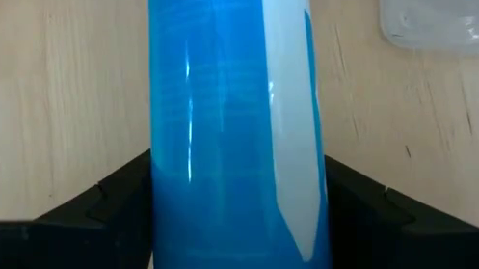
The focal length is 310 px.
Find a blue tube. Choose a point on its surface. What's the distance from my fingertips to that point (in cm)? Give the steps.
Where the fingertips would meet: pixel (234, 162), depth: about 11.0 cm
Blue tube: pixel (239, 191), depth: about 6.9 cm
Ahead = object depth - fingertip depth = 6.9 - 11.0 = -4.1 cm
Right of the fingertips: about -0.3 cm
Down from the fingertips: about -0.1 cm
Total distance = sqrt(ahead^2 + right^2 + down^2) = sqrt((-4.1)^2 + (-0.3)^2 + (-0.1)^2) = 4.1 cm
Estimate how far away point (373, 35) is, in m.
0.113
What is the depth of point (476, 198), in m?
0.103
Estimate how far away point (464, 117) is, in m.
0.107
